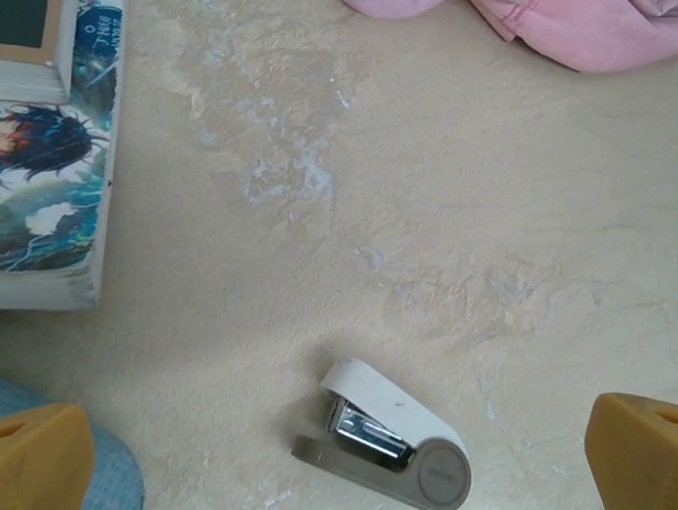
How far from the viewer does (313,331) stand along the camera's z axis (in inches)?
8.56

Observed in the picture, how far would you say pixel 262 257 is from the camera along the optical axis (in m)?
0.217

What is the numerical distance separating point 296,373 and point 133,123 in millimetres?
124

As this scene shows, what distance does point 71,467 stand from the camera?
9.0 centimetres

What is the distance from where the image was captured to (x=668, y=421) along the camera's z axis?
0.266 ft

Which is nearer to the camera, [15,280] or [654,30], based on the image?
[15,280]

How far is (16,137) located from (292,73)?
0.403ft

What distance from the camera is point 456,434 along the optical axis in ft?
0.683

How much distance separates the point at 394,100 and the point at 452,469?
17.0 centimetres

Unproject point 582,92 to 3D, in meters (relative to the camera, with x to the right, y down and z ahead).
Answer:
(0.145, -0.096, 0.304)

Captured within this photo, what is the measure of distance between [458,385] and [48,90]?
20.1cm

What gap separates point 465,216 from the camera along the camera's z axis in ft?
0.840

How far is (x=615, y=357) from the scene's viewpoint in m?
0.267

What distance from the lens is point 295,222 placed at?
226mm

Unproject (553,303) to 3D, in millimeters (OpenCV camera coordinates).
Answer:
(108, 24, 262)

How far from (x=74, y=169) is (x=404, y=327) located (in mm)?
146

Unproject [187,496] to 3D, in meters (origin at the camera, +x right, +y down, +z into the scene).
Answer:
(-0.055, 0.087, 0.187)

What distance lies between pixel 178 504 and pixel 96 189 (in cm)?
11.4

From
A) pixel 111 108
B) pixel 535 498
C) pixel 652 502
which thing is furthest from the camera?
pixel 535 498

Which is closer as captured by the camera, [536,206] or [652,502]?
[652,502]

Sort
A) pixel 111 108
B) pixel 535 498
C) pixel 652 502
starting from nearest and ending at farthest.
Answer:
pixel 652 502, pixel 111 108, pixel 535 498

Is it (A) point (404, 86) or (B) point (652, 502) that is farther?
(A) point (404, 86)

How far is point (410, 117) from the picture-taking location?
10.19 inches
